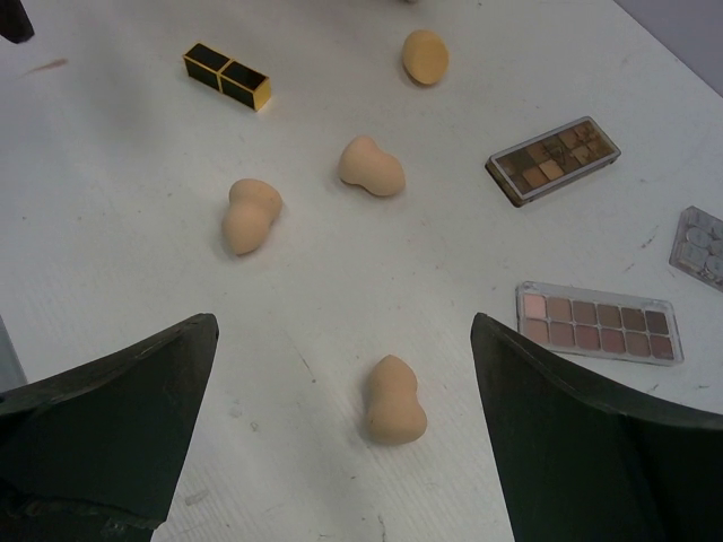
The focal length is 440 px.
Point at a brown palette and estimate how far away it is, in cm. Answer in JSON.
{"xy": [550, 160], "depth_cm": 40.5}
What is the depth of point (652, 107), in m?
0.46
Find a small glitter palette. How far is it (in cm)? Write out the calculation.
Pixel: (571, 321)
Edge pixels: (517, 312), (678, 335)
Apparent span = sqrt((678 - 517)^2 + (335 - 312)^2) = 163 px
Actual span: about 13.3 cm
Depth = focal length * actual span / apparent span = 440 * 13.3 / 163 = 35.9 cm
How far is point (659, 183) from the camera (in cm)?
42.1
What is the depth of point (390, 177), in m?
0.35
